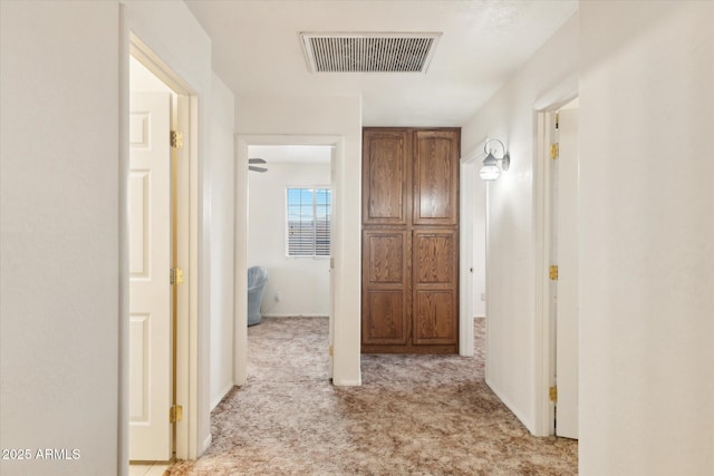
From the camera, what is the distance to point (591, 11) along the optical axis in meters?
1.68

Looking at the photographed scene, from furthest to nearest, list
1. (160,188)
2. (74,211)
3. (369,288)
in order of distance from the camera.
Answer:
1. (369,288)
2. (160,188)
3. (74,211)

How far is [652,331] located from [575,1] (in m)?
1.72

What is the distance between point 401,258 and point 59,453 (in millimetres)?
3850

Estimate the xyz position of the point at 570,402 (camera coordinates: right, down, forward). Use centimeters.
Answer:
(137, 106, 271)

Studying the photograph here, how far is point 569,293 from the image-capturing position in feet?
8.95

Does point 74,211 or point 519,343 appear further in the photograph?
point 519,343

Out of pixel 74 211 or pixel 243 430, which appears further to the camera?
pixel 243 430

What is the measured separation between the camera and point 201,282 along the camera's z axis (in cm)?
244

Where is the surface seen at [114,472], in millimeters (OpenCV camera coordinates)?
(-883, 853, 1546)

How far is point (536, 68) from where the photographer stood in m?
2.79

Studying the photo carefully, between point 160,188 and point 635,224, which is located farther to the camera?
point 160,188

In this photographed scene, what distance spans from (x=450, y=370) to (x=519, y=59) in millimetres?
2862

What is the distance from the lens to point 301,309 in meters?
7.02

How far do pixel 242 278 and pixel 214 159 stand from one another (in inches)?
42.8

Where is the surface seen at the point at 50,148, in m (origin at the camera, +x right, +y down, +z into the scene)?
(-0.86, -0.25, 1.19)

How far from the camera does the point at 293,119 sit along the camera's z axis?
3713 millimetres

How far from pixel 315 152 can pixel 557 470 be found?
4.92 m

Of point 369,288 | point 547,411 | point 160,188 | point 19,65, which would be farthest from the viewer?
point 369,288

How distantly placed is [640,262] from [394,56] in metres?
2.06

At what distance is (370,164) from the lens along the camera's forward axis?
15.7ft

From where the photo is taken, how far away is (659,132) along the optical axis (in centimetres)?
130

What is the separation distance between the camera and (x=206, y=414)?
2.55 metres
